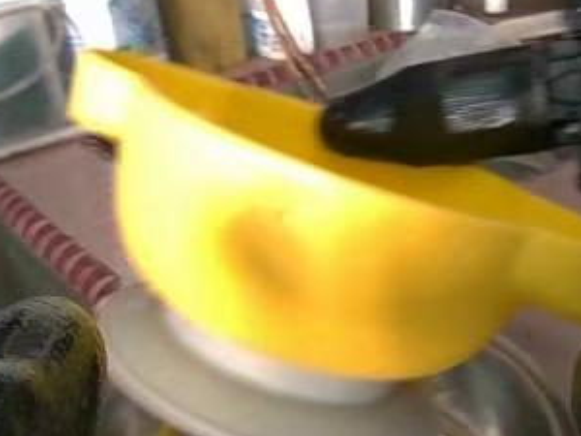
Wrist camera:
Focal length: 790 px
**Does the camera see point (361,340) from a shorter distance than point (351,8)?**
Yes

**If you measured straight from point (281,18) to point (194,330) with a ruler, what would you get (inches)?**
22.6 inches

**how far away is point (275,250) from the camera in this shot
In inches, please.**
6.0 inches

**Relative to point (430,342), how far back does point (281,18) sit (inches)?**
21.9 inches

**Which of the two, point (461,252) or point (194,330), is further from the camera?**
Point (194,330)

